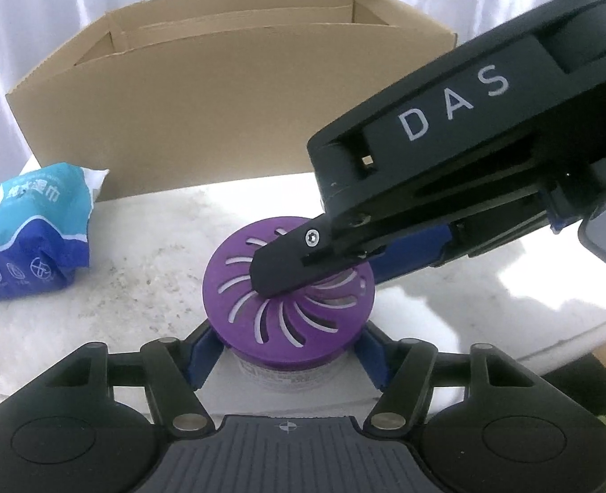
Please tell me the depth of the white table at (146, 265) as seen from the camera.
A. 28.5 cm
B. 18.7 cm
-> B
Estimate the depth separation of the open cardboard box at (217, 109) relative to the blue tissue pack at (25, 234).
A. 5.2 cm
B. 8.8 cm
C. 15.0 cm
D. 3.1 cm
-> A
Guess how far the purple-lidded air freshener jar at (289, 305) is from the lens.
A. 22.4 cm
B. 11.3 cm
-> B
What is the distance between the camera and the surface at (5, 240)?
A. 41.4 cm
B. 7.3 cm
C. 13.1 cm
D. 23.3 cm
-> C
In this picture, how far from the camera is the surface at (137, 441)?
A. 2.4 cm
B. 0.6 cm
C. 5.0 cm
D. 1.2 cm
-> C
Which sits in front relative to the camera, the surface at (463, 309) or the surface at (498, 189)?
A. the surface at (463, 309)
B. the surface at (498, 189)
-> B
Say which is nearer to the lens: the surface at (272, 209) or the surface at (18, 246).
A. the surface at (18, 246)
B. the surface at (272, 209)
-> A
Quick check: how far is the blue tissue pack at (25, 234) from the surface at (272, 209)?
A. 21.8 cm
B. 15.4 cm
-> B
